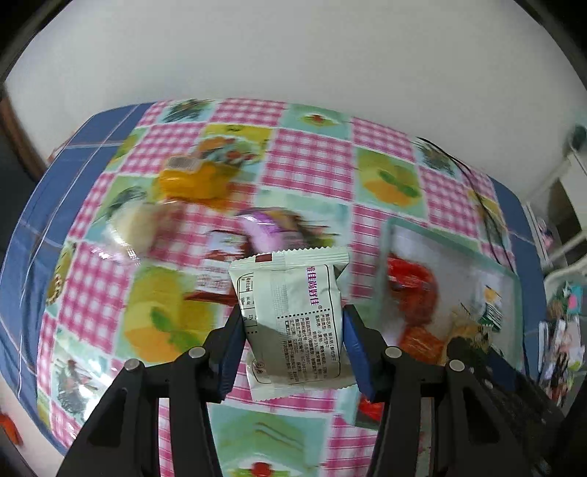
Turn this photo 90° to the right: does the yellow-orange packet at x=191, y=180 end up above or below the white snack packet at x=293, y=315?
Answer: above
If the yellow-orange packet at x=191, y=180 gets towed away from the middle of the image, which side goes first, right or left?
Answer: left
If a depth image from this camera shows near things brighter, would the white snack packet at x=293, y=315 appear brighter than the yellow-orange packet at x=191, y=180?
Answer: yes
